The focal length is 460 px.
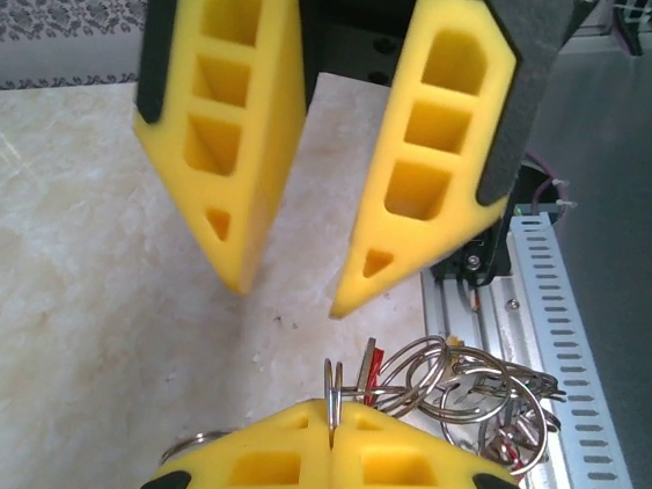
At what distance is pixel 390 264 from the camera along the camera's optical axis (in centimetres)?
8.5

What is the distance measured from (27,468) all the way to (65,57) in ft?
2.045

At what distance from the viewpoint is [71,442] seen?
0.356 meters

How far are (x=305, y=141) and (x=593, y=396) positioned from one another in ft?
1.284

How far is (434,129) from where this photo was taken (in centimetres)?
8.6

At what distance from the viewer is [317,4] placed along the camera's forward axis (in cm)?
11.3

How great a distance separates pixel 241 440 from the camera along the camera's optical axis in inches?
2.88

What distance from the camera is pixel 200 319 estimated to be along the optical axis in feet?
1.357

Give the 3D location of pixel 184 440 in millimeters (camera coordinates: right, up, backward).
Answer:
(-108, -150, -341)

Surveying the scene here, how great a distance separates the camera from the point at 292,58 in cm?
9.4

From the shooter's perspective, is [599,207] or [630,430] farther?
[599,207]

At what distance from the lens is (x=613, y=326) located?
37.1cm

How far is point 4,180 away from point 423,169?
63.6cm

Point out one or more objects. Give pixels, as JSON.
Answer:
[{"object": "red-tagged key", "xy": [368, 365]}, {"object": "keyring", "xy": [462, 388]}]

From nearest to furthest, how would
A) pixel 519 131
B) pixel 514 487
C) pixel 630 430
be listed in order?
pixel 514 487 < pixel 519 131 < pixel 630 430

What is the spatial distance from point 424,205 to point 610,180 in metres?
0.465

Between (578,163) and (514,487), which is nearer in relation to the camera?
(514,487)

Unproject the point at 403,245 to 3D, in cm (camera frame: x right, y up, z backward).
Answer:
(1.4, 0.0, -8.4)
